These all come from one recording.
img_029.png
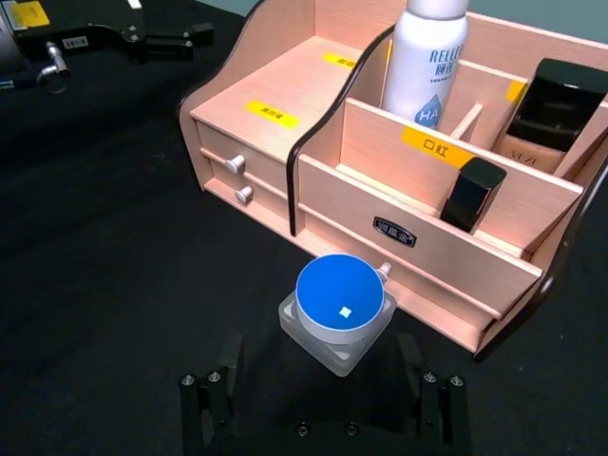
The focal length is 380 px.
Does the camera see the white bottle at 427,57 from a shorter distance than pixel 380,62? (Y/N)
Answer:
Y.
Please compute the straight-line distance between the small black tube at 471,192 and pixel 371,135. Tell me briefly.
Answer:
Looks like 10.0 cm.
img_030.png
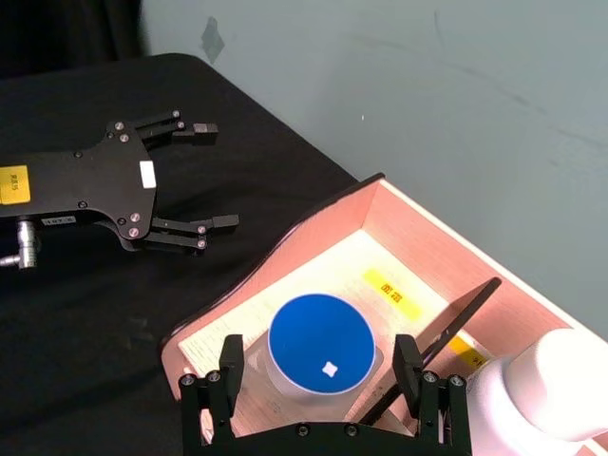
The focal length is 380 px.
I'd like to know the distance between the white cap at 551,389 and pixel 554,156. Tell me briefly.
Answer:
Around 25.8 cm, point to point.
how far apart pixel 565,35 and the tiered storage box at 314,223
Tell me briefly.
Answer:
Straight line: 23.9 cm.
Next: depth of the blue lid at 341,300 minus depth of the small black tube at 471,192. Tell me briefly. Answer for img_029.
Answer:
Approximately 3.8 cm.
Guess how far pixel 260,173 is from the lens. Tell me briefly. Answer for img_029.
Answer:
Around 29.6 cm.
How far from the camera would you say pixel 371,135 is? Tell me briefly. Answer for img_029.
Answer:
Looks like 27.3 cm.
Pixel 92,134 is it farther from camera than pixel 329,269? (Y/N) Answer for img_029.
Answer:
Y.
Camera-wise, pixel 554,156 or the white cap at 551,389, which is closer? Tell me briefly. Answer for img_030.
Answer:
The white cap at 551,389 is closest.
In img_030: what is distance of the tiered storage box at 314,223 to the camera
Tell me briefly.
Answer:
I'd say 25.1 cm.
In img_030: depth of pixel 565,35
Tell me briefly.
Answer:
Roughly 28.0 cm.
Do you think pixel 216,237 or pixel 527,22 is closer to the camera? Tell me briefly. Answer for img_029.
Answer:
pixel 216,237
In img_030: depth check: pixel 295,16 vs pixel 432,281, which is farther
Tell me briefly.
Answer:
It's pixel 295,16.
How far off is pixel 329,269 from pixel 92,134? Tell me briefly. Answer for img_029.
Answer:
About 33.3 cm apart.
